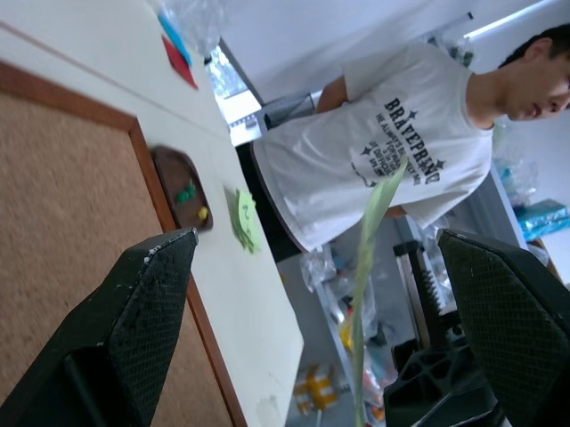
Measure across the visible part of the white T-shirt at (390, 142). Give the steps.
True span ≈ 52.1 cm
Endpoints: (267, 187), (467, 116)
Span in the image = √((467 − 267)² + (187 − 116)²) = 212 px
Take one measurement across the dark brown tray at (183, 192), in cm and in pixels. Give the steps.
True span ≈ 8.5 cm
Endpoints: (167, 147), (197, 230)
Span in the image = √((197 − 167)² + (230 − 147)²) = 88 px
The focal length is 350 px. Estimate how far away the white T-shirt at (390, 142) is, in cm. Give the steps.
Depth = focal length × true span / span in the image = 350 × 52.1 / 212 = 86.0 cm
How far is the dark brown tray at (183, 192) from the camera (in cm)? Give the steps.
Depth = focal length × true span / span in the image = 350 × 8.5 / 88 = 33.8 cm
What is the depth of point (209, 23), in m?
0.535
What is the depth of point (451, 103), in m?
0.849
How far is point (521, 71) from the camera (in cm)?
82.6
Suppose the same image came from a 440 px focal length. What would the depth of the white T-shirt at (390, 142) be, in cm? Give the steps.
Depth = focal length × true span / span in the image = 440 × 52.1 / 212 = 108.1 cm
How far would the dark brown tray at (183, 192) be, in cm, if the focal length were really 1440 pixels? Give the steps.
Depth = focal length × true span / span in the image = 1440 × 8.5 / 88 = 139.1 cm
